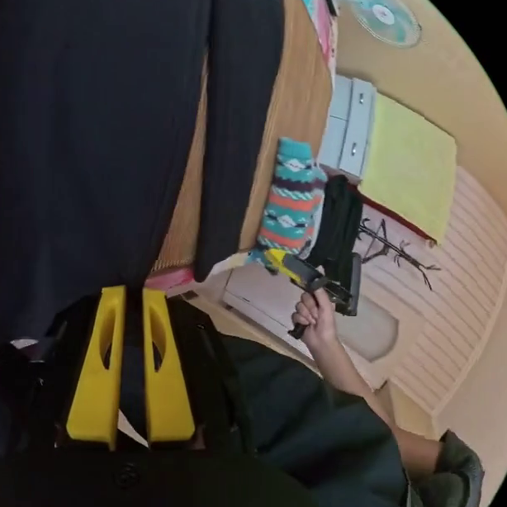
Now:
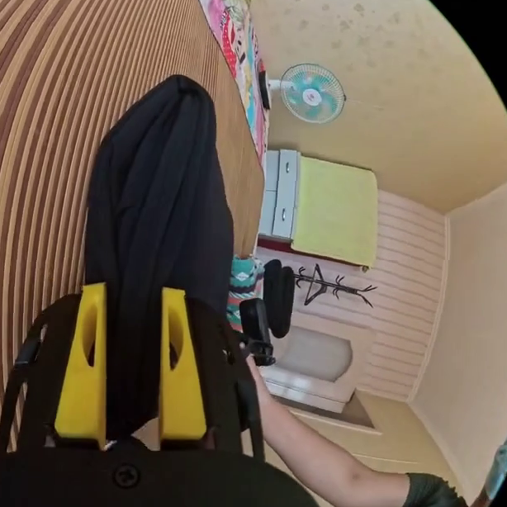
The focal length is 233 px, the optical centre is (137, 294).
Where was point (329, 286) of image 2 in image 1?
[392, 249]
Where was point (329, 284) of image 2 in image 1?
[392, 246]
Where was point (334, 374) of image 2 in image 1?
[373, 353]
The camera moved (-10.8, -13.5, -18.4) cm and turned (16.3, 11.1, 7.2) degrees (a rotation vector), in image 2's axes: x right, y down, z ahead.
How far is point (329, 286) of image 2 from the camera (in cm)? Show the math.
Match in image 1: (392, 249)
Lens distortion: too large to triangulate
Depth ≈ 184.8 cm
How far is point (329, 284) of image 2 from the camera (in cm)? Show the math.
Match in image 1: (392, 246)
Lens distortion: too large to triangulate
Depth ≈ 183.5 cm
